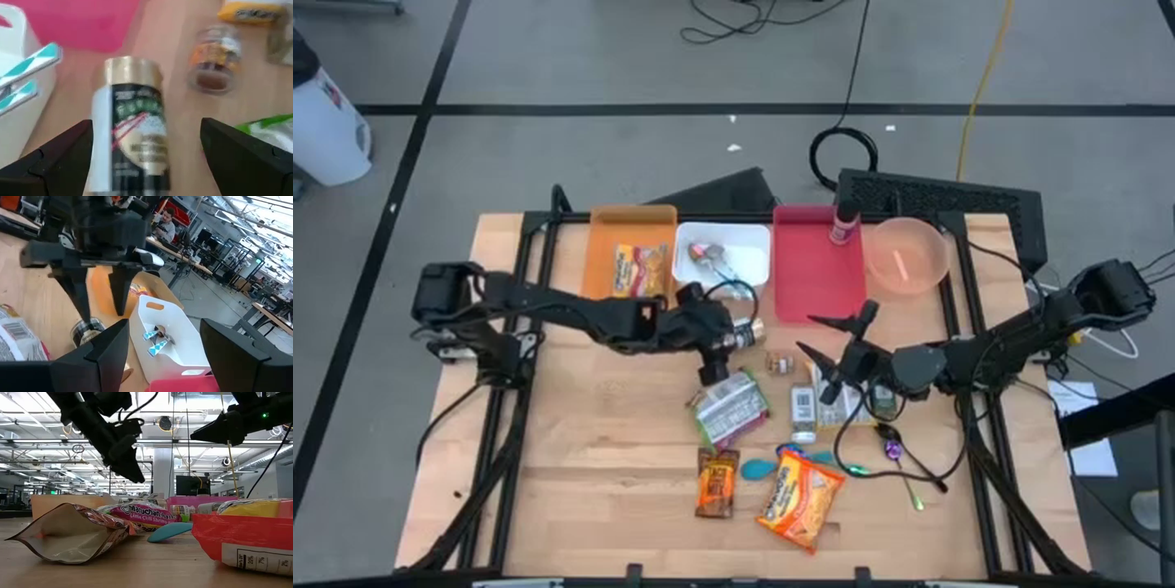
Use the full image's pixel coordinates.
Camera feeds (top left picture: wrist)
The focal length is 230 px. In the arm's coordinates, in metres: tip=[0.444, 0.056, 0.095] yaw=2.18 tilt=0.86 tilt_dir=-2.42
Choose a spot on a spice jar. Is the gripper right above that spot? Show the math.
Spice jar: at (135, 115)
Where the gripper would land: (148, 146)
Offset right in the image ≈ -0.008 m
Offset up in the image ≈ 0.020 m
Image right, in the arm's axes = (cos(yaw), sin(yaw)) = (cos(2.18), sin(2.18)) = (-0.572, 0.820)
Image up, in the arm's axes = (-sin(yaw), cos(yaw)) = (-0.820, -0.572)
Move = offset right * image right + offset up * image up = -0.008 * (-0.572, 0.820) + 0.020 * (-0.820, -0.572) = (-0.012, -0.018) m
New position = tip + move = (0.444, 0.056) + (-0.012, -0.018) = (0.432, 0.038) m
Length of the move = sqrt((-0.012)^2 + (-0.018)^2) = 0.022 m
Lined up (within 0.02 m)? 0.022 >= 0.02, so no
